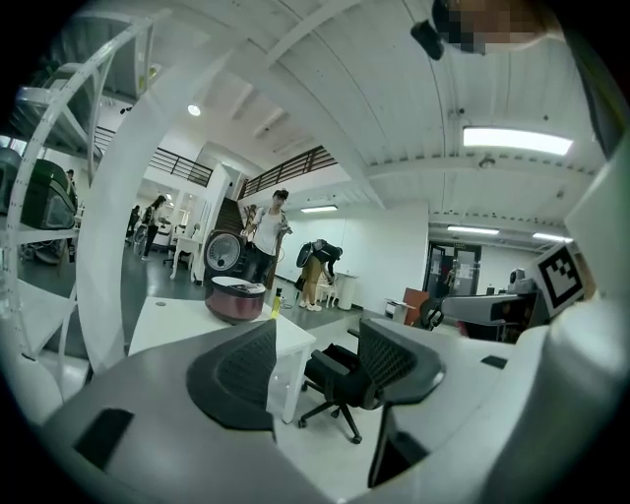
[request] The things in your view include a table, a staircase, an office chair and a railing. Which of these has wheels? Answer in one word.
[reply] Chair
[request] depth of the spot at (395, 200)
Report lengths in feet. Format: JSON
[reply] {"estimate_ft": 10.1}
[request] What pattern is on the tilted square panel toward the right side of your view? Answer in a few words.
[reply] Black and white blocky marker
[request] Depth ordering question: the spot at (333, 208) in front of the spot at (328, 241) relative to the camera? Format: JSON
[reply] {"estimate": true}
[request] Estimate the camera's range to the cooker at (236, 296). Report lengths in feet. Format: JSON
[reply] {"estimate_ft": 2.0}
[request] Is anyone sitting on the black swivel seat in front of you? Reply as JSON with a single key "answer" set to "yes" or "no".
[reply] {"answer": "no"}
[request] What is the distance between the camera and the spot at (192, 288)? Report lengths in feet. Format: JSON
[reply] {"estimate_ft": 6.5}
